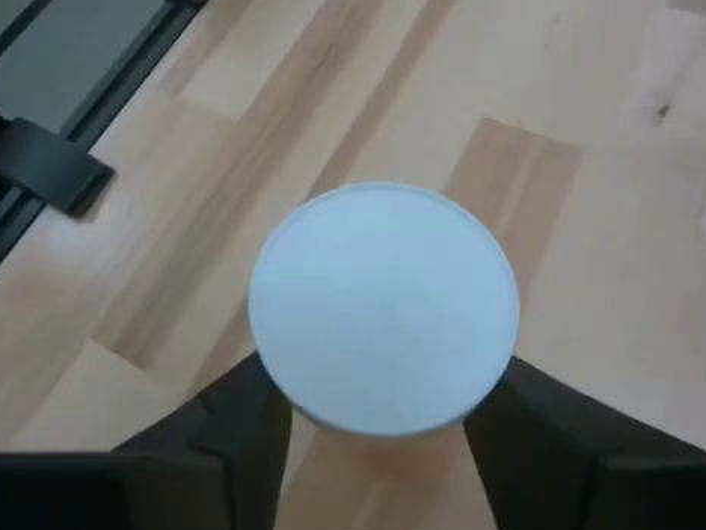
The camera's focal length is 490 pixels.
depth from camera for pixel <617, 71>
(in cm) Roughly is fine. Answer in a sentence.
In camera coordinates, pixel <617, 71> has a depth of 18 centimeters.
Looking at this photo, what's the depth of pixel <151, 218>? (in cm) Roughly is fine. Answer in a sentence.
Pixel <151, 218> has a depth from the camera of 18 centimeters.
I'd like the distance from the camera to the white cap seen at <383, 307>. (in cm) Roughly is fine. Answer in a sentence. It may not be in the frame, in which case answer "absent".
The distance from the camera to the white cap seen at <383, 307> is 8 centimeters.
